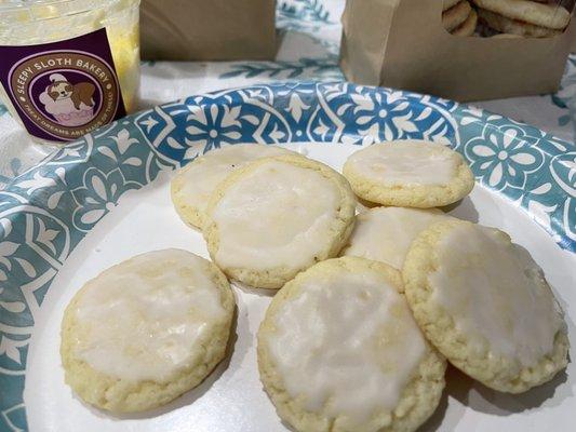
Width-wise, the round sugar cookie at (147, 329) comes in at 2.5 inches.
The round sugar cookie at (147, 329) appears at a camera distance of 10.4 inches.
